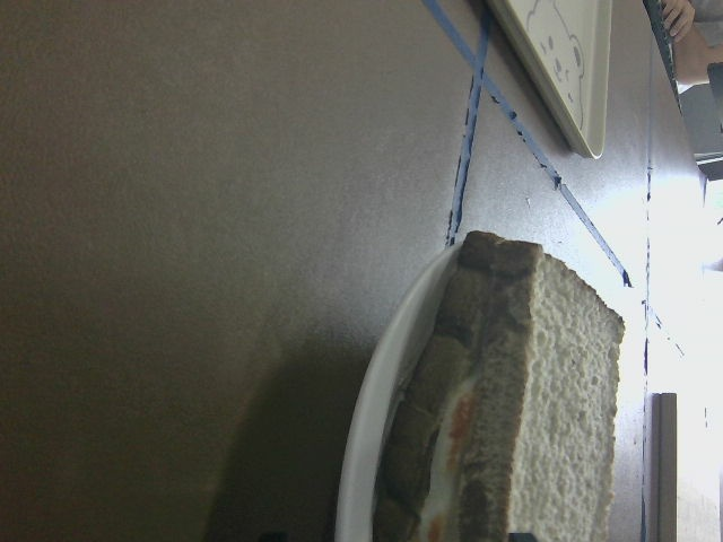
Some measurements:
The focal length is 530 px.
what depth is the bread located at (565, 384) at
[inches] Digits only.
7.2
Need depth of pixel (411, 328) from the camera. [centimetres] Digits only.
17.0
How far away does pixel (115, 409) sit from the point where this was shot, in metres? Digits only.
0.127
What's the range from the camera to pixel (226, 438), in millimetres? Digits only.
151
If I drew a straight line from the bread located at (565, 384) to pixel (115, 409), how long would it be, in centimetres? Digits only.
14.2
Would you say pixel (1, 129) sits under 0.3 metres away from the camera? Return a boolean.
True
